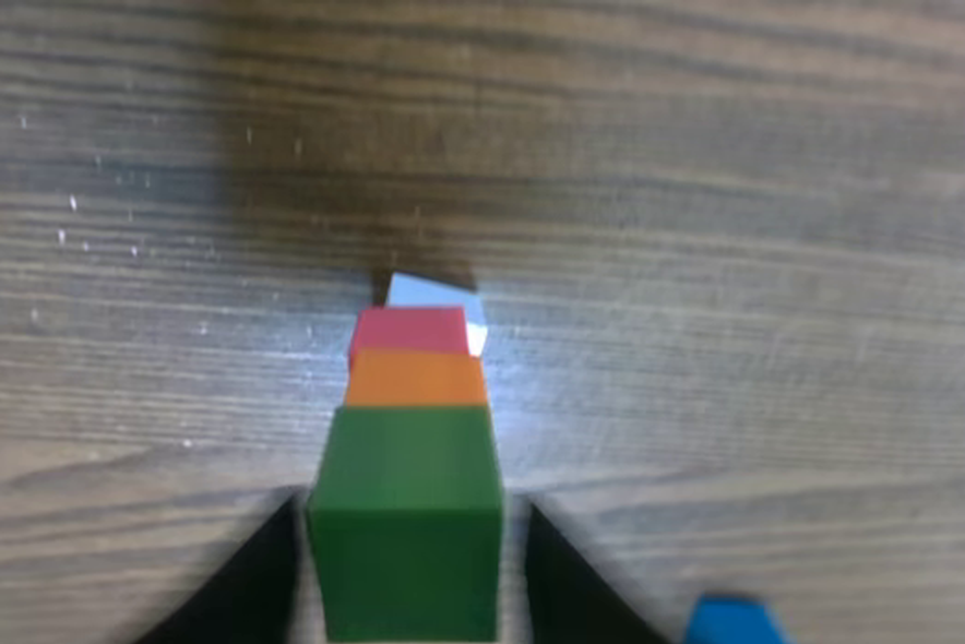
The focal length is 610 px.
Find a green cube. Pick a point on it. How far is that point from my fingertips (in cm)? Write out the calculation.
Where the fingertips would meet: at (408, 524), depth ~ 9.9 cm
Green cube: at (406, 499), depth ~ 8.2 cm
Forward = object depth - fingertip depth = 8.2 - 9.9 = -1.7 cm
Right of the fingertips ~ 0.0 cm
Down from the fingertips ~ -0.9 cm
Straight-line distance = sqrt(forward**2 + right**2 + down**2) = sqrt((-1.7)**2 + 0.0**2 + (-0.9)**2) = 1.9 cm
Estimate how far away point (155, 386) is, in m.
0.19
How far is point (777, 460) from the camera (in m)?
0.20
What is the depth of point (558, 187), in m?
0.16
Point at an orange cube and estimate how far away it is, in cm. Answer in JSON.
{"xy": [414, 379], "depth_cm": 11.4}
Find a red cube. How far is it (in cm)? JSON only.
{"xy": [410, 336], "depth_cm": 13.2}
